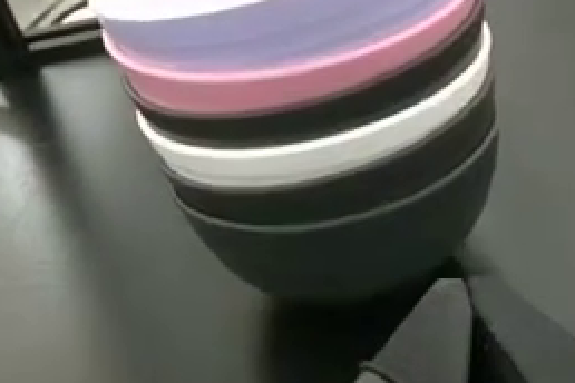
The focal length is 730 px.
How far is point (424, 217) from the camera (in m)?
0.278
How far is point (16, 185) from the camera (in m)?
0.519
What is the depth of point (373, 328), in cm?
33.0
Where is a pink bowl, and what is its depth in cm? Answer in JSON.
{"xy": [268, 90], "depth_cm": 23.6}
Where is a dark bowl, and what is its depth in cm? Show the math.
Location: (337, 259)
Opposite edges: (223, 260), (484, 202)
Span in pixels = sqrt((484 - 223)^2 + (260 - 202)^2) = 267 px
Physical span: about 11.0 cm
Depth = focal length * physical span / span in pixels = 730 * 11.0 / 267 = 30.1 cm
